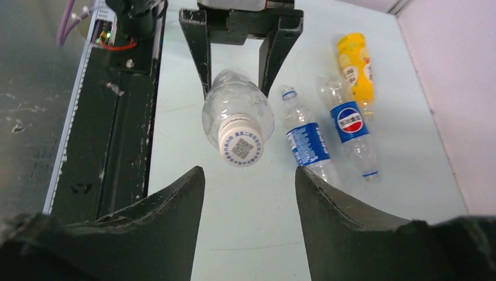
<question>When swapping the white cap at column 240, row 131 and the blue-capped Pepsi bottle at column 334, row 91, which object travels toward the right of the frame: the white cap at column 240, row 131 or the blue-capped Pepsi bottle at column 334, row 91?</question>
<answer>the white cap</answer>
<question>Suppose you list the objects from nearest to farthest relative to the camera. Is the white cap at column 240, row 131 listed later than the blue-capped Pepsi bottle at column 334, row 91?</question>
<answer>no</answer>
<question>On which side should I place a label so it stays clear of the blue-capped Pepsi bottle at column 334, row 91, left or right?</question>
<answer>left</answer>
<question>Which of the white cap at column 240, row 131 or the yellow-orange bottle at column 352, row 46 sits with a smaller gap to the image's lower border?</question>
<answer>the white cap</answer>
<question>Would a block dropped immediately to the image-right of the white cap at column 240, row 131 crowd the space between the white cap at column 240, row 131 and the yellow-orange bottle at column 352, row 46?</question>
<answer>yes</answer>
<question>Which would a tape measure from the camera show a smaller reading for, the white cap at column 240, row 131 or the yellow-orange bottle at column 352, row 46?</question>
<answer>the white cap</answer>
